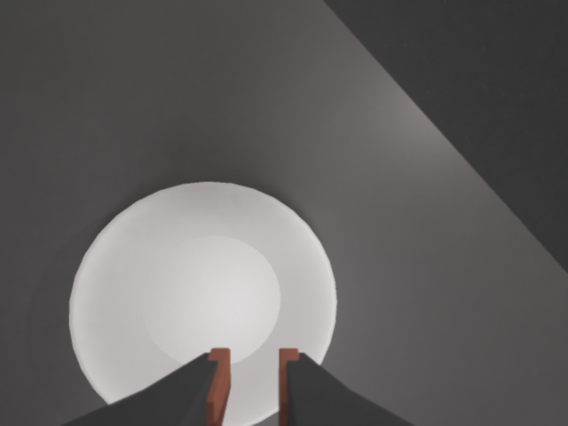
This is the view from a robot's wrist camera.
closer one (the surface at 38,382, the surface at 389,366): the surface at 38,382
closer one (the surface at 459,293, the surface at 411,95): the surface at 459,293
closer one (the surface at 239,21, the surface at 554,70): the surface at 239,21
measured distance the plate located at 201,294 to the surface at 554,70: 1.59 m
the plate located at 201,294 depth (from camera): 0.22 m
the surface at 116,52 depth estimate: 0.20 m
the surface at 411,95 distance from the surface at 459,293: 1.02 m
